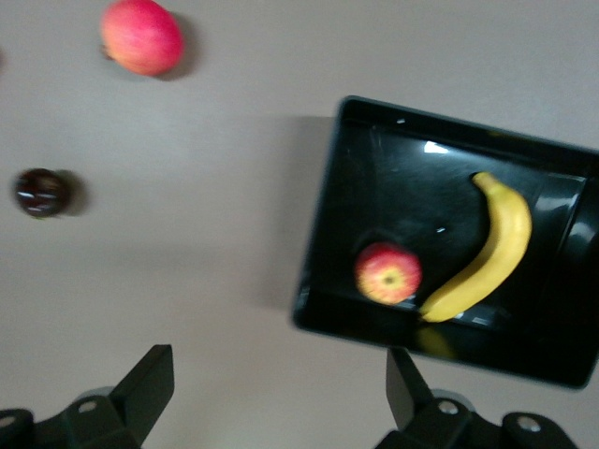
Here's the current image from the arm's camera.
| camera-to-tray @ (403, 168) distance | 44.2 cm |
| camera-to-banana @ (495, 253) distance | 41.7 cm |
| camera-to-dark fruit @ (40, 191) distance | 42.4 cm |
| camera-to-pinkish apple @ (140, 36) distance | 36.5 cm |
